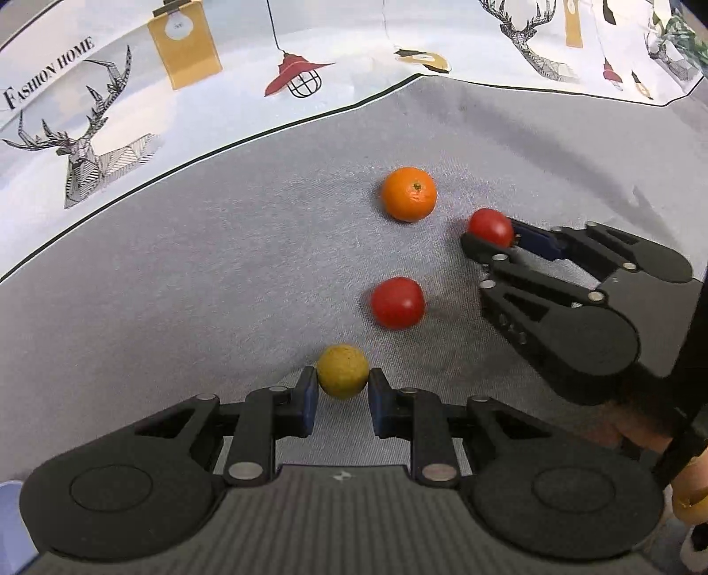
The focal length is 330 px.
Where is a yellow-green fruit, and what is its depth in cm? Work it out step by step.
Location: (343, 366)
Edges: (342, 344), (342, 399)
Apparent span = 399 − 344 = 55 px
Actual span ≈ 2.5 cm
Distance from the camera = focal length × actual span / apparent span = 330 × 2.5 / 55 = 15.0 cm
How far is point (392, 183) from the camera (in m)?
0.205
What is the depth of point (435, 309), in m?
0.196
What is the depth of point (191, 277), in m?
0.203
